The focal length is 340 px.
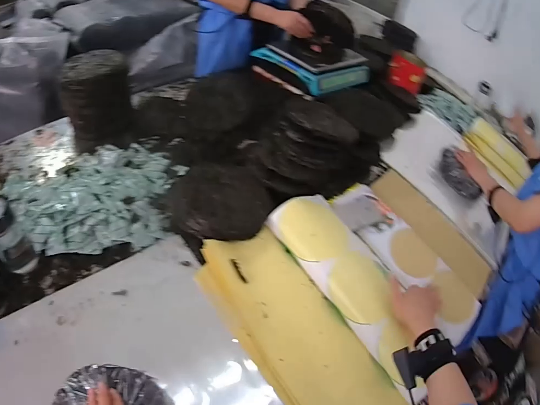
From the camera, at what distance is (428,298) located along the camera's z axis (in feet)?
1.867

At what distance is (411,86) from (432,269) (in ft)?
2.735

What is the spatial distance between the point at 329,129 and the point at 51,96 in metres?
1.179

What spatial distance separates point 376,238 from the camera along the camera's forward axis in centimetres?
72.6

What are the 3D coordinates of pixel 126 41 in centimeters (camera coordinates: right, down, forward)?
(-69.1, -84.0, 146.4)

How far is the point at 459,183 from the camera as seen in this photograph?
97.4 cm

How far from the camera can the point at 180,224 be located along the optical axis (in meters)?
0.655

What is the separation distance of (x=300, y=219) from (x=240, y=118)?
18.05 inches

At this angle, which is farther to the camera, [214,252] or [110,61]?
[110,61]

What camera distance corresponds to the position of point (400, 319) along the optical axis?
55.5cm

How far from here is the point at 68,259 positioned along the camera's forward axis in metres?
0.579

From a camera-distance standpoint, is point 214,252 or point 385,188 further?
point 385,188

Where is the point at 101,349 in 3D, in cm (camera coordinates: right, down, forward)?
(-28.0, 25.4, 48.2)

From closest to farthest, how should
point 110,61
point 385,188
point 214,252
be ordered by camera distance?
point 214,252 → point 110,61 → point 385,188

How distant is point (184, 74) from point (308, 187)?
1.171m

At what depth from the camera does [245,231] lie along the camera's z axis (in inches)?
26.01

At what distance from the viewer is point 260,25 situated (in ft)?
3.564

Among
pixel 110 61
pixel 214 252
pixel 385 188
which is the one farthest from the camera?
pixel 385 188

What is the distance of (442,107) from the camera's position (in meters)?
1.325

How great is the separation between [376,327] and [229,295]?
28.5 centimetres

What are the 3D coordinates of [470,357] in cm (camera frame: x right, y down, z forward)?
(69.7, 48.2, 88.1)

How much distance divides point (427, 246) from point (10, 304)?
3.025 feet
